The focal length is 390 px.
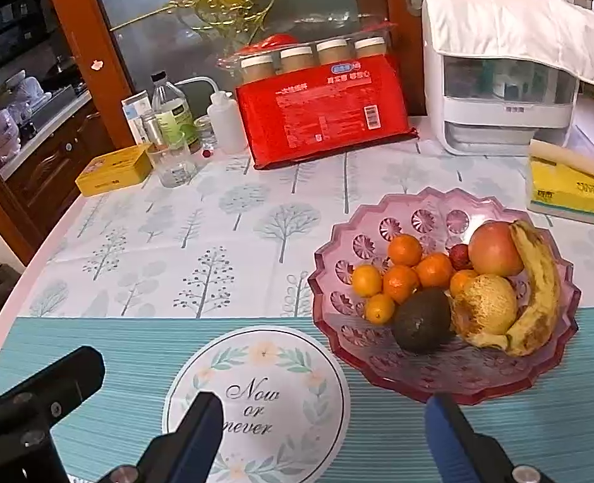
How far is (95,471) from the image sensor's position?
337 mm

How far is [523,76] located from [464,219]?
0.964ft

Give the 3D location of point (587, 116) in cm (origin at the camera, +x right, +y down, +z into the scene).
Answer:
(206.1, -100.4, 211.9)

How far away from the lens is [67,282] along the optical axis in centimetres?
59.2

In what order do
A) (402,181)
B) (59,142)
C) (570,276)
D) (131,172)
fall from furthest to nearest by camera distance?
1. (59,142)
2. (131,172)
3. (402,181)
4. (570,276)

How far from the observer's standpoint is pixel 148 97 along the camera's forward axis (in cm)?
83.9

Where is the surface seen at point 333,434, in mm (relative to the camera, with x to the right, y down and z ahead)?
(33, 180, 331)

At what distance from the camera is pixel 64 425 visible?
38.8 cm

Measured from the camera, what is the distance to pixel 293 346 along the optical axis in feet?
1.358

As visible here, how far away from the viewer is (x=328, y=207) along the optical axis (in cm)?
58.1

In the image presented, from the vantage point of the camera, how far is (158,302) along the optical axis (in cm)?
50.8

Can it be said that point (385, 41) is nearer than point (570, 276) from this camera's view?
No

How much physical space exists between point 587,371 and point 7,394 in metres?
0.464

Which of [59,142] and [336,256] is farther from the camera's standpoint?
[59,142]

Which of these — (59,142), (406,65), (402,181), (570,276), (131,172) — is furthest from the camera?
(59,142)

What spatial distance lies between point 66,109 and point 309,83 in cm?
156.4

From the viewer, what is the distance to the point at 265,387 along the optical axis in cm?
38.3

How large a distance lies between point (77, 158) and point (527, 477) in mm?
2029

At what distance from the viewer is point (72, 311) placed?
21.04 inches

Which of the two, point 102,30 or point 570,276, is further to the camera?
point 102,30

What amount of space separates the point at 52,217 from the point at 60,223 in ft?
3.067

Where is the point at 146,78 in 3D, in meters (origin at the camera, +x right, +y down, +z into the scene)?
(-0.360, -0.397, 0.818)

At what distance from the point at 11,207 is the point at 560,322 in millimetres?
1655
